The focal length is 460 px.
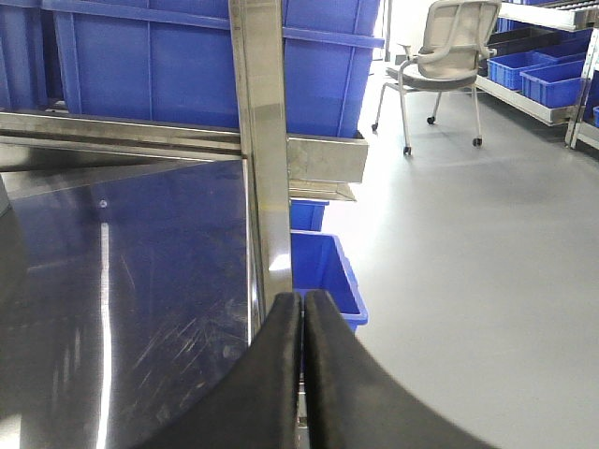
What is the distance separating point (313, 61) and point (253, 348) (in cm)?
66.5

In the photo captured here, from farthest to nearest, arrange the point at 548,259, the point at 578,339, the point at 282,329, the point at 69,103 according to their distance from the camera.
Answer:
the point at 548,259, the point at 578,339, the point at 69,103, the point at 282,329

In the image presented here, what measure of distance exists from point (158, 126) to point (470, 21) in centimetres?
245.7

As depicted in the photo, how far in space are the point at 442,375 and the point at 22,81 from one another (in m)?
1.214

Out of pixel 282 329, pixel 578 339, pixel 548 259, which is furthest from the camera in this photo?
pixel 548 259

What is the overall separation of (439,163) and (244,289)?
2.545 metres

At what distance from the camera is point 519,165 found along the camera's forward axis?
268.3 centimetres

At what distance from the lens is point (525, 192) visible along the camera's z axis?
2372 millimetres

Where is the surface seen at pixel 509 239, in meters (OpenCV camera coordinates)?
(0.896, 0.123, 1.960)

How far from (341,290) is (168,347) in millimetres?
850

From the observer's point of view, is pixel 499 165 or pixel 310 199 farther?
pixel 499 165

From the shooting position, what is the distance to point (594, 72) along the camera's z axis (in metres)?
2.705

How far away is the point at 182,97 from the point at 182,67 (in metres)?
0.045

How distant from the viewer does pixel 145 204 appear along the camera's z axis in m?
0.527

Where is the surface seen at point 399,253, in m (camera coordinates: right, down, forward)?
(0.417, 0.177, 1.888)

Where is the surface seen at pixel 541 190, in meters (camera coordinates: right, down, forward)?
(1.253, -0.105, 2.387)

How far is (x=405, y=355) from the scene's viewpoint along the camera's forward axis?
138.5cm

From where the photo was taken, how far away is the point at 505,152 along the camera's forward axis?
2868mm

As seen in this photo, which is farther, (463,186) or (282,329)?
(463,186)

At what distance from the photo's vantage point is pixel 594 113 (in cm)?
272.3

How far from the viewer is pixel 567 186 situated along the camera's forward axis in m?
2.409

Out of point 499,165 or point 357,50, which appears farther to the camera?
point 499,165

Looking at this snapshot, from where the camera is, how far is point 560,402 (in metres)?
1.214
